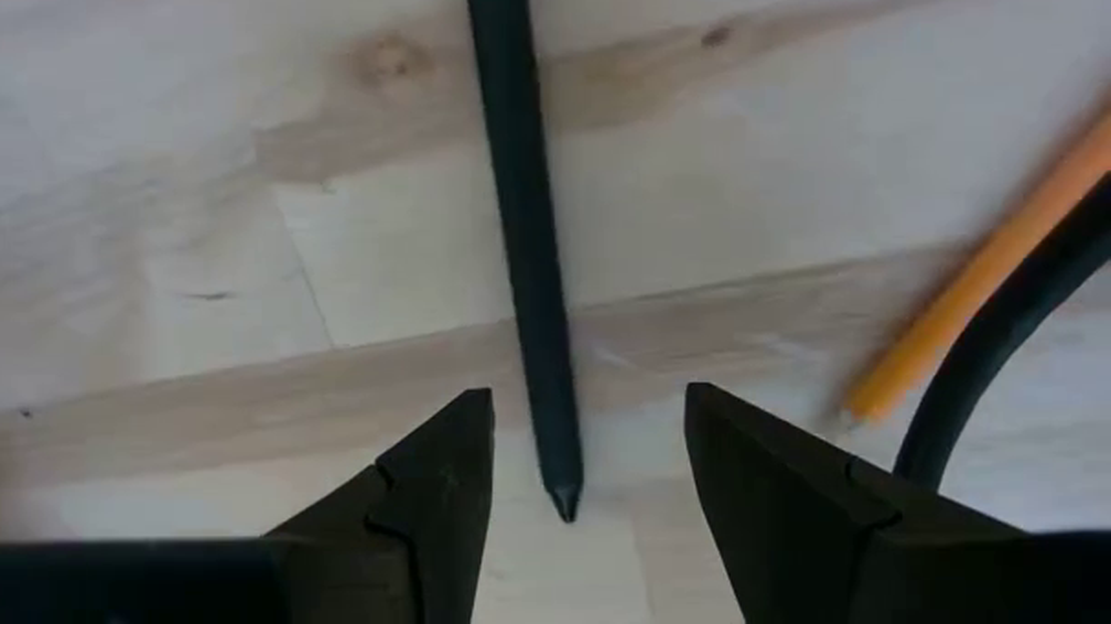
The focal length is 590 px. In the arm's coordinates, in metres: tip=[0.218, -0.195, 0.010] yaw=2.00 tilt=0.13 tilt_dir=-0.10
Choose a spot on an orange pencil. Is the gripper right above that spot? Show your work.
Orange pencil: at (983, 295)
Spot straight below the gripper: (583, 334)
Gap right in the picture: about 0.080 m
Gap up in the picture: about 0.014 m
Picture right, in the arm's axes = (cos(yaw), sin(yaw)) = (cos(2.00), sin(2.00)) = (-0.416, 0.909)
Picture up, in the arm's axes = (-sin(yaw), cos(yaw)) = (-0.909, -0.416)
Move = gap right * picture right + gap up * picture up = 0.080 * (-0.416, 0.909) + 0.014 * (-0.909, -0.416) = (-0.046, 0.067) m
New position = tip + move = (0.218, -0.195) + (-0.046, 0.067) = (0.172, -0.128) m
Distance to move = sqrt((-0.046)^2 + 0.067^2) = 0.081 m
Lined up (within 0.02 m)? 0.081 >= 0.02, so no
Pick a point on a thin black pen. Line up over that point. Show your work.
Thin black pen: at (526, 240)
Spot straight below the gripper: (583, 334)
Gap right in the picture: about -0.012 m
Gap up in the picture: about 0.023 m
Picture right, in the arm's axes = (cos(yaw), sin(yaw)) = (cos(2.00), sin(2.00)) = (-0.416, 0.909)
Picture up, in the arm's axes = (-sin(yaw), cos(yaw)) = (-0.909, -0.416)
Move = gap right * picture right + gap up * picture up = -0.012 * (-0.416, 0.909) + 0.023 * (-0.909, -0.416) = (-0.016, -0.020) m
New position = tip + move = (0.218, -0.195) + (-0.016, -0.020) = (0.202, -0.215) m
Distance to move = sqrt((-0.016)^2 + (-0.020)^2) = 0.026 m
Lined up before moving (within 0.02 m)? 0.026 >= 0.02, so no
